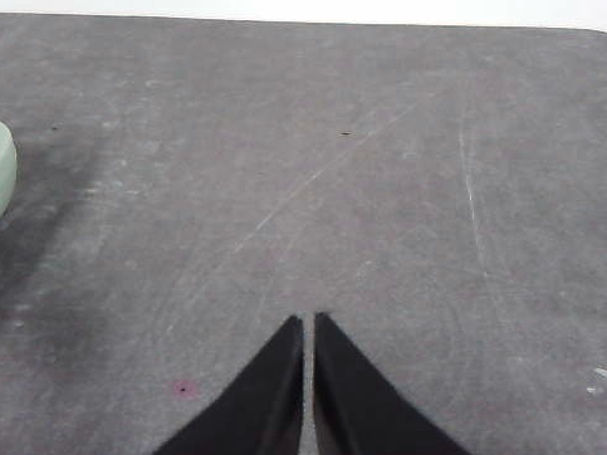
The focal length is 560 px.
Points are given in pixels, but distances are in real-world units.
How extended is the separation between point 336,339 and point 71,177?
1.040 feet

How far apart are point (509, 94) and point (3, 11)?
1.862 ft

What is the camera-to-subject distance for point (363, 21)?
67.5 centimetres

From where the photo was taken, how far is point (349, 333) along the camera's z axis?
28.0 centimetres

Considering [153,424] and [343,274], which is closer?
[153,424]

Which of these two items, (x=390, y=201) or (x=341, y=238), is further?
(x=390, y=201)

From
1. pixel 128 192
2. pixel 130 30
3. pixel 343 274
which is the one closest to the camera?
pixel 343 274

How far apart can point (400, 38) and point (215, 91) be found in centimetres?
25.4

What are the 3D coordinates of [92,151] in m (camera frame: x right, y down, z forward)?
(-0.151, -0.055, 0.405)

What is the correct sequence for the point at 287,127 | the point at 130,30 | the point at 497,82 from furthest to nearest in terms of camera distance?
the point at 130,30
the point at 497,82
the point at 287,127

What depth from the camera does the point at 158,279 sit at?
11.97 inches

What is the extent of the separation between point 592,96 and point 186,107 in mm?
375

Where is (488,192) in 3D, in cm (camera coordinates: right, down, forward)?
(12.6, -2.4, 38.6)

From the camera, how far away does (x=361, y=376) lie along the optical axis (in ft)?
0.31

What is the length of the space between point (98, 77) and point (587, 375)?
0.45m

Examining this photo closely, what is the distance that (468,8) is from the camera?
0.67m

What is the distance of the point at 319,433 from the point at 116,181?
303mm

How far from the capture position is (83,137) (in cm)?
42.2

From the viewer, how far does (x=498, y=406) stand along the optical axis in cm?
25.0

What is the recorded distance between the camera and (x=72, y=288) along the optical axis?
29.5cm

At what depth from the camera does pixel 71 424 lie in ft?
0.77

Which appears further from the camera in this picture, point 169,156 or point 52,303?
point 169,156

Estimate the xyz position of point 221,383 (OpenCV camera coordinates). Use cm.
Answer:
(-3.6, 6.9, 25.4)
